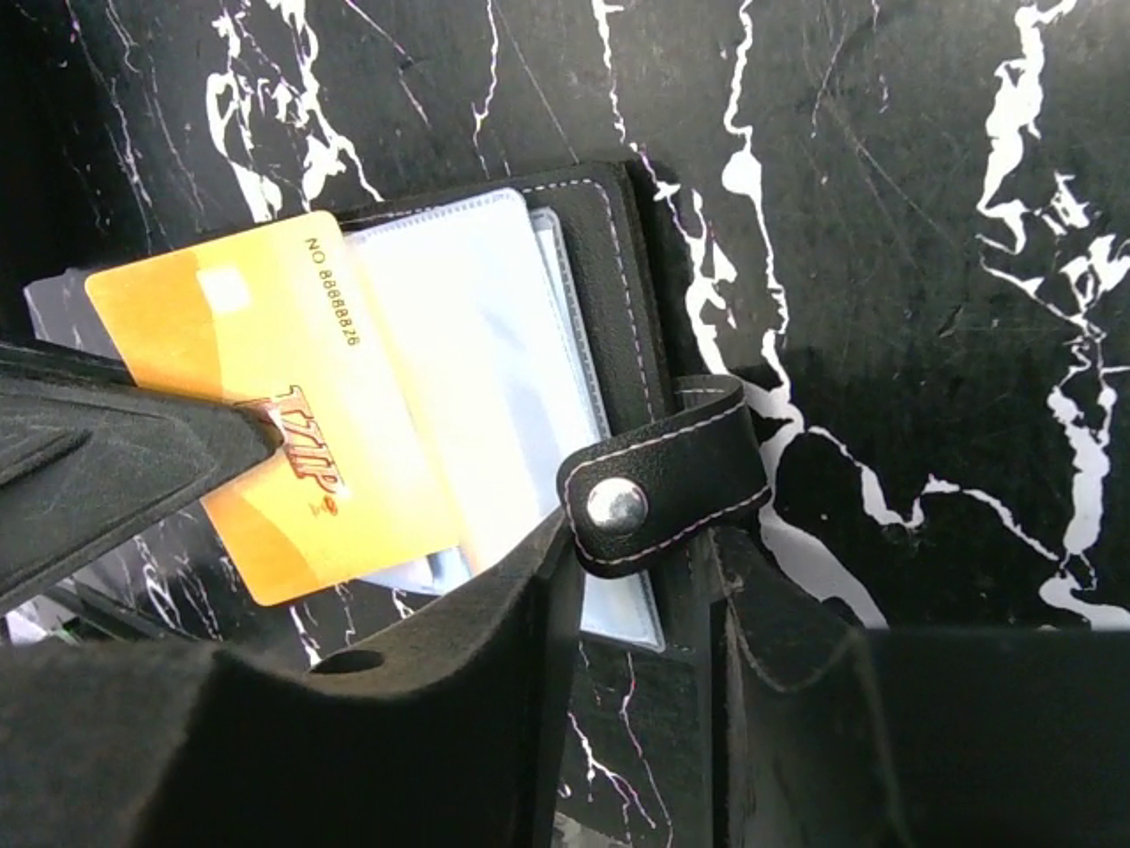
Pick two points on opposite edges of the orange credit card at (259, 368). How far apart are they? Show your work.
Real span ≈ 8.3 cm
Endpoints: (206, 244), (350, 578)
Apparent span = √((350 - 206)² + (578 - 244)²) = 364 px
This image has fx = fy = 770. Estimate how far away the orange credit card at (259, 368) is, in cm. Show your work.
Distance from the camera = focal length × real span / apparent span = 770 × 8.3 / 364 = 17.6 cm
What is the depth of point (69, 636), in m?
0.436
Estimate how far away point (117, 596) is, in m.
0.405
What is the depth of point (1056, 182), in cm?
9.8
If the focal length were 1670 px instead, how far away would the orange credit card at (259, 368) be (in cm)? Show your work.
Distance from the camera = focal length × real span / apparent span = 1670 × 8.3 / 364 = 38.1 cm
